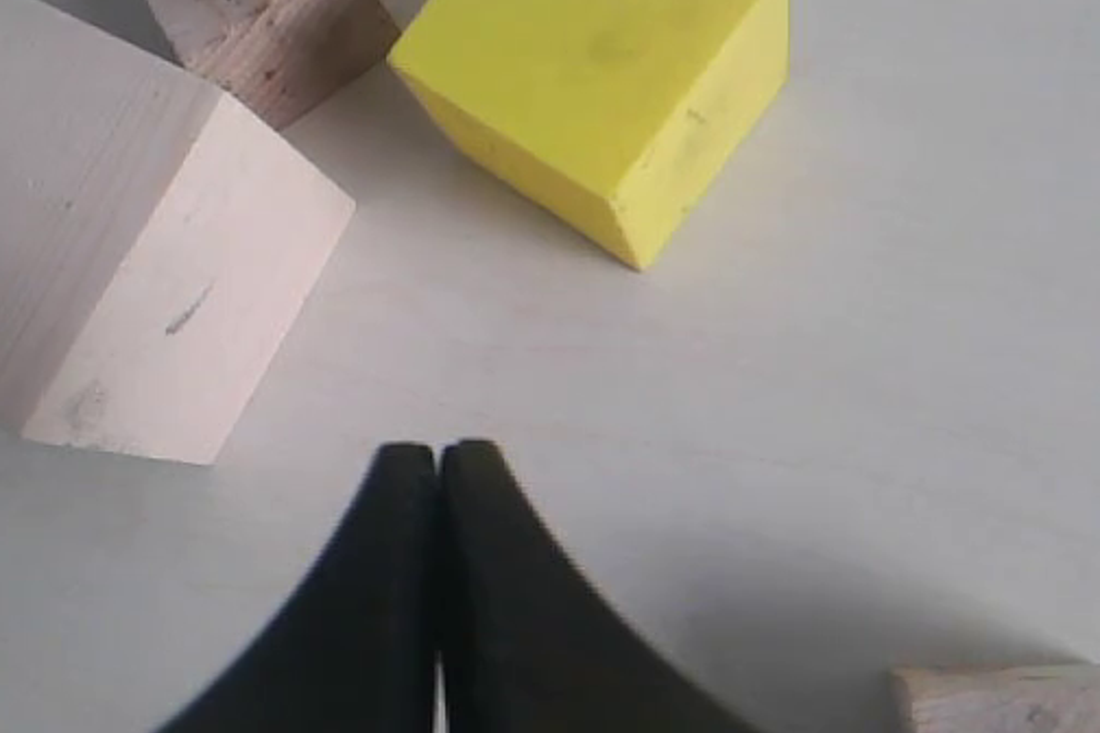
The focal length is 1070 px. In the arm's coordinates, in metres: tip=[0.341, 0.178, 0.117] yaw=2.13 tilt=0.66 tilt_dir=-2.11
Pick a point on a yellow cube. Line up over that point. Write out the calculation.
Yellow cube: pixel (594, 53)
Where the gripper would land: (618, 498)
Error right in the picture ≈ 0.006 m (as if seen from straight overhead; perspective puts the point's pixel left of the landing spot)
Error up in the picture ≈ 0.088 m
Picture right, in the arm's axes = (cos(yaw), sin(yaw)) = (cos(2.13), sin(2.13)) = (-0.531, 0.848)
Picture up, in the arm's axes = (-sin(yaw), cos(yaw)) = (-0.848, -0.531)
Move = error right × picture right + error up × picture up = 0.006 × (-0.531, 0.848) + 0.088 × (-0.848, -0.531) = (-0.078, -0.042) m
Target = tip + move = (0.341, 0.178) + (-0.078, -0.042) = (0.263, 0.136) m
Length of the move = √((-0.078)² + (-0.042)²) = 0.089 m
Already lined up (within 0.02 m)? 0.089 ≥ 0.02, so no
